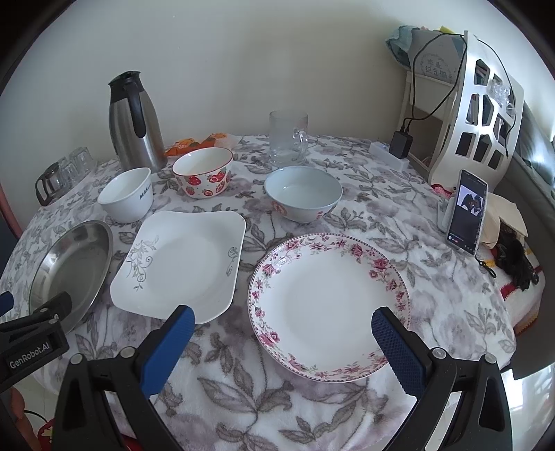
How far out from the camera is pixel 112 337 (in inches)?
7.35

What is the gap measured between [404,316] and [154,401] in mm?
287

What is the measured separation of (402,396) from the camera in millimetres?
157

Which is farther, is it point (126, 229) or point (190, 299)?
point (126, 229)

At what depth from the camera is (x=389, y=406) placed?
152 mm

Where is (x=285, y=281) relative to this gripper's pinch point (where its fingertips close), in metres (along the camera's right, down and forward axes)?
(0.004, 0.008, 0.124)

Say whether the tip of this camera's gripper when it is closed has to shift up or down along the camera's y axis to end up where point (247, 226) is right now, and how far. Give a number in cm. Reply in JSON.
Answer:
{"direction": "up", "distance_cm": 6.4}

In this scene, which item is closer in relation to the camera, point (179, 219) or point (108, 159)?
point (179, 219)

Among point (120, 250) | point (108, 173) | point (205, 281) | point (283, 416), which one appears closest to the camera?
point (283, 416)

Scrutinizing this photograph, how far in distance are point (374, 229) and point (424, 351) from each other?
28.3cm

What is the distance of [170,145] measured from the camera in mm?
586

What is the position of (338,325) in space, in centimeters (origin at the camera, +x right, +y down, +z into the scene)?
(6.2, 8.9, 21.9)

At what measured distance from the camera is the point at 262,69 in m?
0.460

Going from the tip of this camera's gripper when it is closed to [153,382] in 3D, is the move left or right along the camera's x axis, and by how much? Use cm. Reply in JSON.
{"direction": "left", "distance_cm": 4.9}

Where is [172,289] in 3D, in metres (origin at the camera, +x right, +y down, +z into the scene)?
(-0.136, 0.056, 0.238)

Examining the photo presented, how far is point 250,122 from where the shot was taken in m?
0.583

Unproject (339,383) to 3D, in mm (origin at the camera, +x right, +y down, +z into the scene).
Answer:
(58, 140, 176)

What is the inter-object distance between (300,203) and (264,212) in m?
0.061

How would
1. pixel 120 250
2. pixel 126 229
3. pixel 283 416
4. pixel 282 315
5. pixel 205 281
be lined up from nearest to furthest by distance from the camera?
pixel 283 416 < pixel 282 315 < pixel 205 281 < pixel 120 250 < pixel 126 229

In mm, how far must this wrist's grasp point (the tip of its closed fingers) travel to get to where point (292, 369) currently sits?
81

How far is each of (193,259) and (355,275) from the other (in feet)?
0.703

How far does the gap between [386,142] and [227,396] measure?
33.12 inches

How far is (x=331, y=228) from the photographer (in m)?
0.318

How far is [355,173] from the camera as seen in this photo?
0.434 metres

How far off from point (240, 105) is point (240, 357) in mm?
641

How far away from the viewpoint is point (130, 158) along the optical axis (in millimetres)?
379

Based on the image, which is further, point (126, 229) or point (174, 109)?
point (174, 109)
